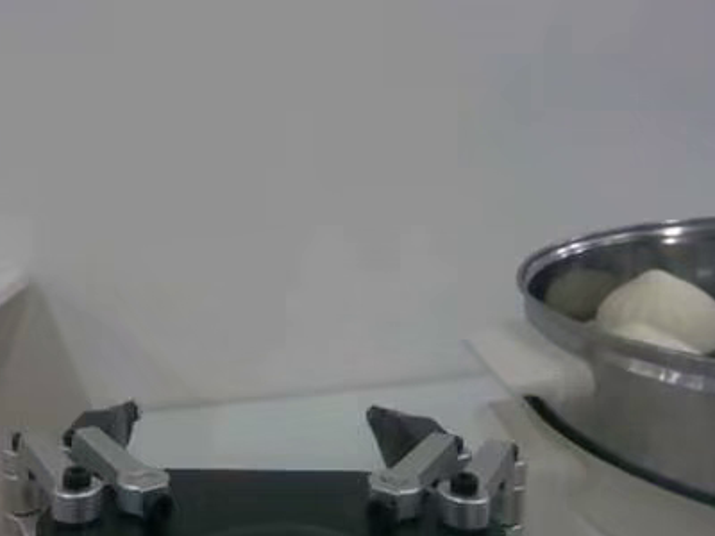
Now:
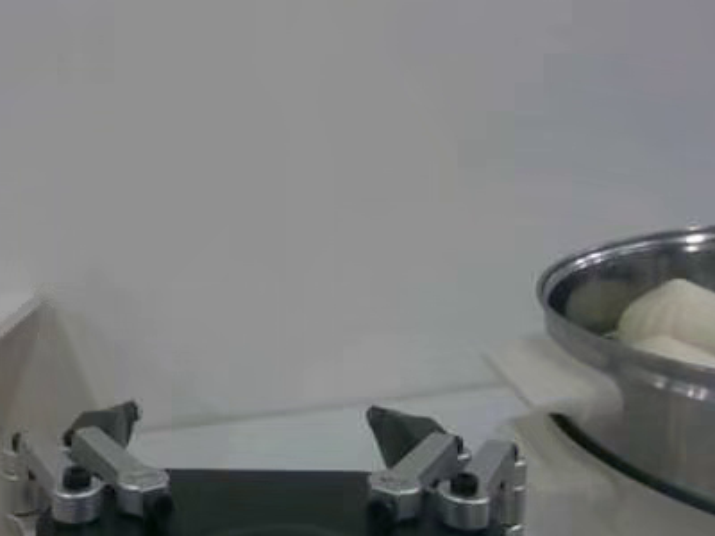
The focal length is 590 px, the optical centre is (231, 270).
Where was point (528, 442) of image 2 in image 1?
[505, 426]
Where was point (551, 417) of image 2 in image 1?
[526, 399]
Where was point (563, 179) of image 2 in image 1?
[550, 172]
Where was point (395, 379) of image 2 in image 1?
[379, 366]
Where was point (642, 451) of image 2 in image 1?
[612, 433]
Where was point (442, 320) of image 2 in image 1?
[426, 309]
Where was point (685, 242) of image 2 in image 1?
[663, 234]
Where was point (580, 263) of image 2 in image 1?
[561, 252]
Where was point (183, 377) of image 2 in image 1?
[168, 360]
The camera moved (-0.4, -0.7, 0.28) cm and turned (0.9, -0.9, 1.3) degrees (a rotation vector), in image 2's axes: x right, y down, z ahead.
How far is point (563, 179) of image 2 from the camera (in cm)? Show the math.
Match in image 1: (550, 172)
Lens distortion: small
With the camera's turn undone = (550, 172) rotated by (-0.9, 0.9, -1.3) degrees = (559, 173)
Disparity in y = 173 - 179 = -6 px, too small to triangulate
Depth by eye: about 66.5 cm
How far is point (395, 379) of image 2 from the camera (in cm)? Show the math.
Match in image 1: (379, 366)
Lens distortion: small
With the camera's turn undone = (379, 366) rotated by (-0.9, 0.9, -1.3) degrees = (392, 372)
Disparity in y = 372 - 379 = -7 px, too small to triangulate
Depth by eye: about 72.4 cm
